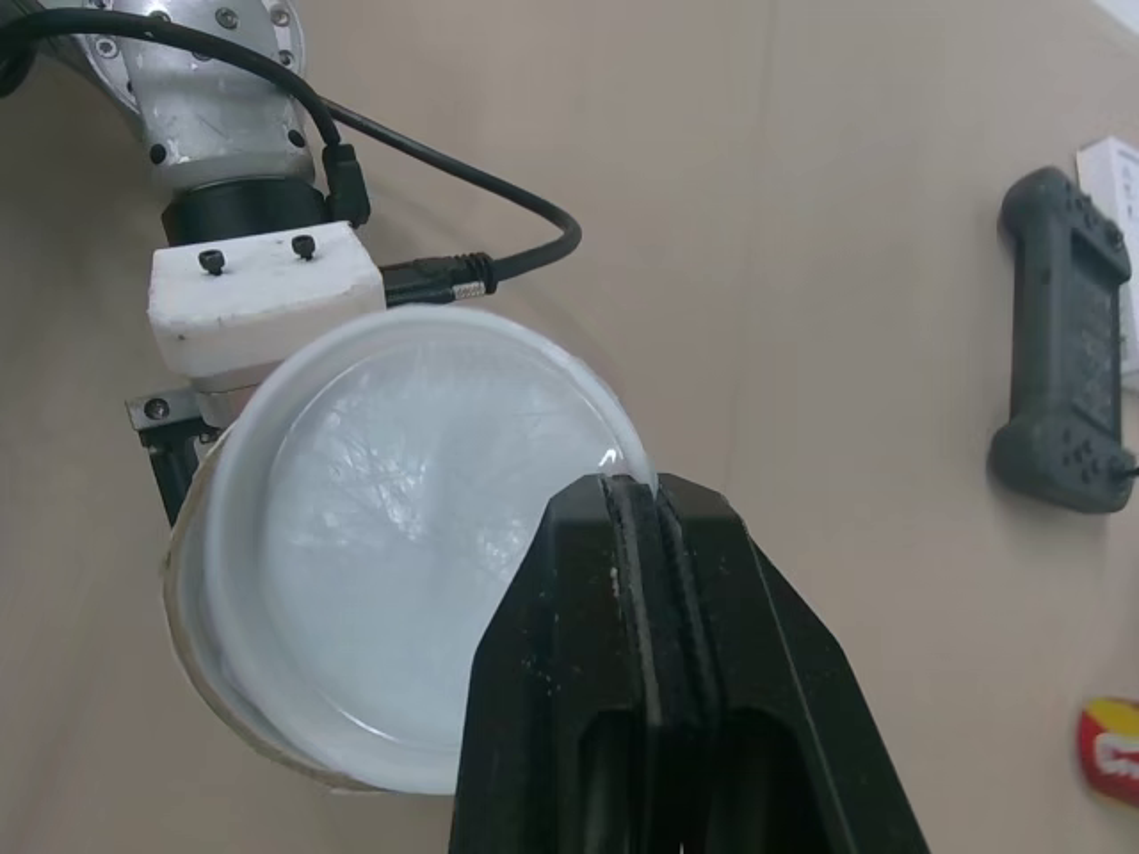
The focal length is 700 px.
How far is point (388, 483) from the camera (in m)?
0.11
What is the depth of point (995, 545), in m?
0.41
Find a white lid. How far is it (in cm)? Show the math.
Position in the image: (394, 467)
Edges: (271, 719), (526, 329)
Size in pixels = √((526 − 271)² + (719 − 329)²) = 466 px
Real size ≈ 6.9 cm
Distance from the camera = focal length × real size / size in pixels = 700 × 6.9 / 466 = 10.4 cm
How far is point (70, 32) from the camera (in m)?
0.19
